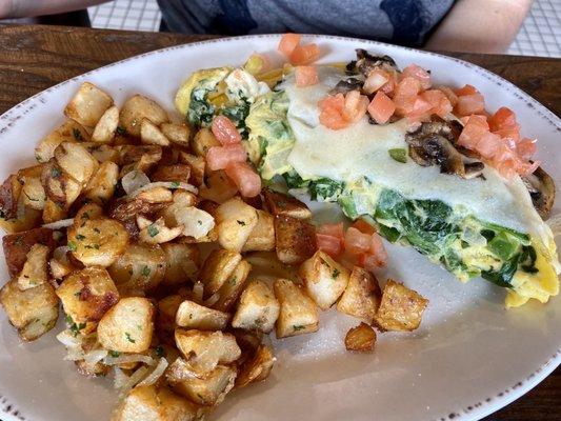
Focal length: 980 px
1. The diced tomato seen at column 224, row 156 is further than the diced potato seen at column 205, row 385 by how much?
roughly 9.9 centimetres
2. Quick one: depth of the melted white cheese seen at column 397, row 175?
roughly 47.8 centimetres
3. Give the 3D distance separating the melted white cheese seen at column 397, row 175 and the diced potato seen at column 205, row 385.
roughly 14.3 centimetres
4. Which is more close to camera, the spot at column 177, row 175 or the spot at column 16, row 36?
the spot at column 177, row 175
